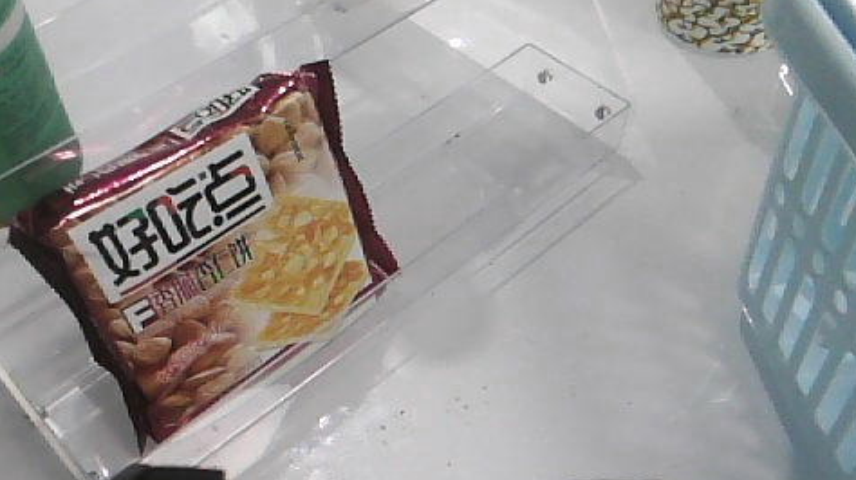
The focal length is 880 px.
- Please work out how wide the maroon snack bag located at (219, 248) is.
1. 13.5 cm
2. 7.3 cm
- 1
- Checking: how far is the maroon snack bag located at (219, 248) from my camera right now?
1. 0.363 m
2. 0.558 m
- 1
